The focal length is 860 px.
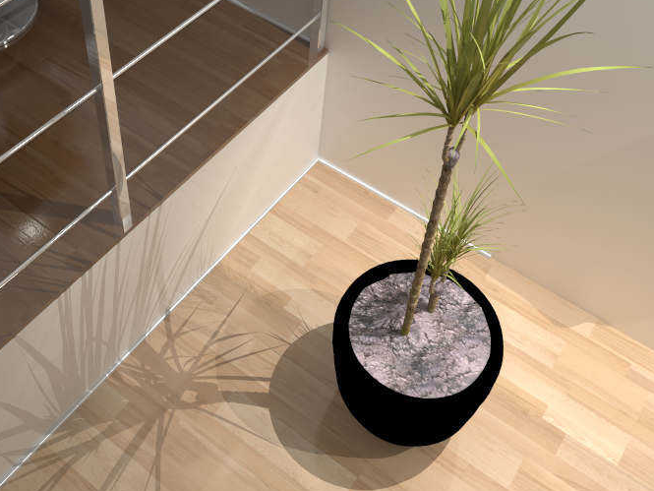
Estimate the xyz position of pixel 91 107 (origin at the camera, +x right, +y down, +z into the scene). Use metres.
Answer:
(-0.59, -0.34, 2.13)

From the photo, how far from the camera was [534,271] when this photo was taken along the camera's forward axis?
96.5 inches

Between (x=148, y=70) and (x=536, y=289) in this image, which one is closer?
(x=148, y=70)

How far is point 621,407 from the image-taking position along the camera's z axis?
2280mm

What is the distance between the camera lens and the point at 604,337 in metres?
2.39

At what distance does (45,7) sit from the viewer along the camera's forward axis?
7.70ft

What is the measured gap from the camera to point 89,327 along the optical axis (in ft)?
6.61

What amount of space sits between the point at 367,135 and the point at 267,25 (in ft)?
1.40

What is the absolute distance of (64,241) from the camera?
1891mm

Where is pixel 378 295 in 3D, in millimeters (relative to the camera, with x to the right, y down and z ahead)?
(117, 111, 2037)

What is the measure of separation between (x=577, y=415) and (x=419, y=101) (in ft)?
2.87

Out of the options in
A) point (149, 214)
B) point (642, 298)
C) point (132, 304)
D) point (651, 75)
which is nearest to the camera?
point (651, 75)

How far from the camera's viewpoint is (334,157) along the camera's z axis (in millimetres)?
2642

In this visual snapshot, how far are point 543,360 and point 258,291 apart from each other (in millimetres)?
770

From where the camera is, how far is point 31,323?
5.89 ft

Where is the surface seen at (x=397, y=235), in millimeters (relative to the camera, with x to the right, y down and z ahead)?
(205, -31, 2541)

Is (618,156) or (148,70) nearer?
(618,156)

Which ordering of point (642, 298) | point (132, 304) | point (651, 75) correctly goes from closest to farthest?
point (651, 75) → point (132, 304) → point (642, 298)

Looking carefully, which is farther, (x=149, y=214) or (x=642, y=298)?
(x=642, y=298)

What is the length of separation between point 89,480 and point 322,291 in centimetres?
75

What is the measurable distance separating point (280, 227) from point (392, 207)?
346mm

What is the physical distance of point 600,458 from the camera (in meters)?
2.20

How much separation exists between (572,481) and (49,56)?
5.50 ft
